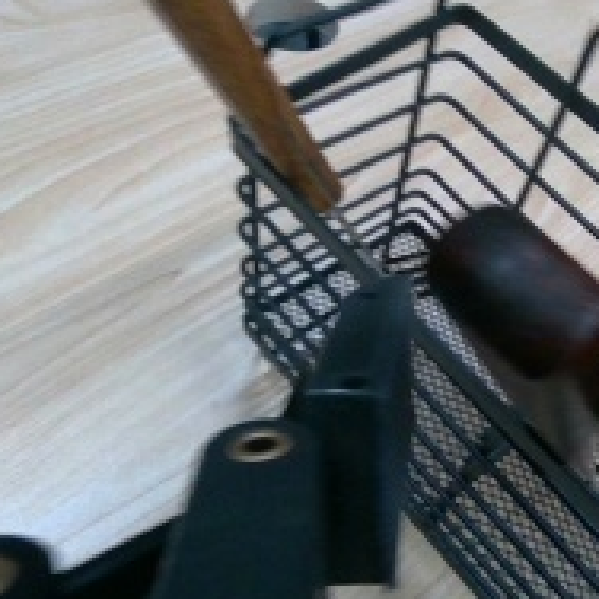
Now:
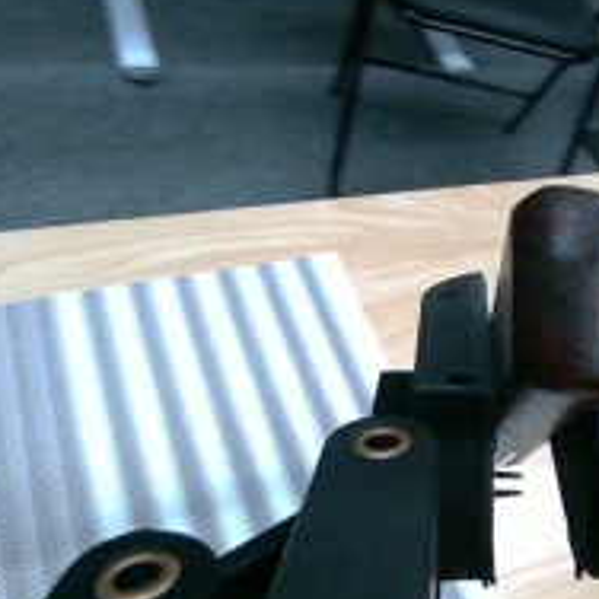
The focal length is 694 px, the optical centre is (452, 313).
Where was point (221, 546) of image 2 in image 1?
out of view
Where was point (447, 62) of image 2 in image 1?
out of view
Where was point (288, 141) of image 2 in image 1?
out of view
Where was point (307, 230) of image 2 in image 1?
out of view
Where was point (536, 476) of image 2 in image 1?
[70, 402]
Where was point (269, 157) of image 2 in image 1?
out of view
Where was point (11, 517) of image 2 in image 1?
out of view
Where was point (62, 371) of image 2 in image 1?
out of view
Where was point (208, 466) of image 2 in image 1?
out of view
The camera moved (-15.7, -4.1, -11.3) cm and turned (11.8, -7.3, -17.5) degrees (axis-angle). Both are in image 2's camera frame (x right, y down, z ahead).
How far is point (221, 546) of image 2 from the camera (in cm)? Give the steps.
In image 1: out of view, so can't triangulate
Depth by eye ≈ 29.3 cm
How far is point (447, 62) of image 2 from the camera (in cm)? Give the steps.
In image 1: out of view, so can't triangulate
Depth by eye ≈ 167.7 cm
